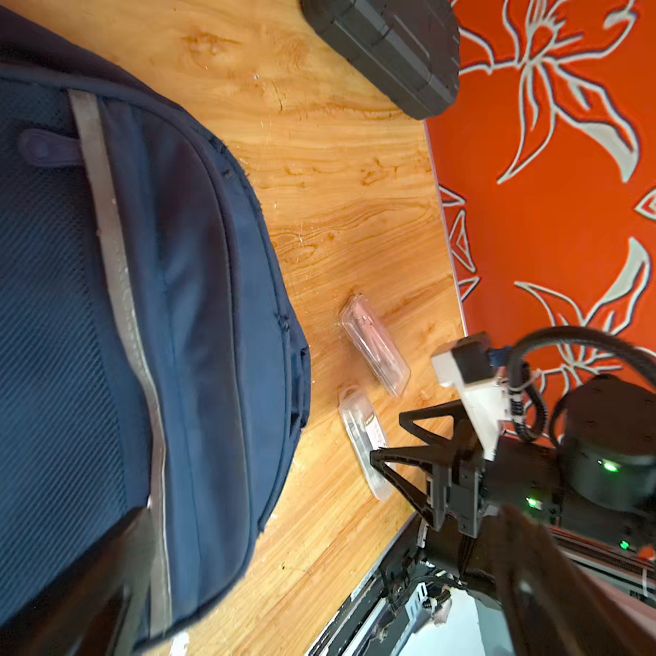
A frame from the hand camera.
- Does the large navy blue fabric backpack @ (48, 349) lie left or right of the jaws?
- I'd say left.
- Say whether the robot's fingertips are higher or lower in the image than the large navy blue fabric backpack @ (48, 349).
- The robot's fingertips are lower in the image.
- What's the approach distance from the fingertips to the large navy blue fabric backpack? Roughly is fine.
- Around 3 inches forward.
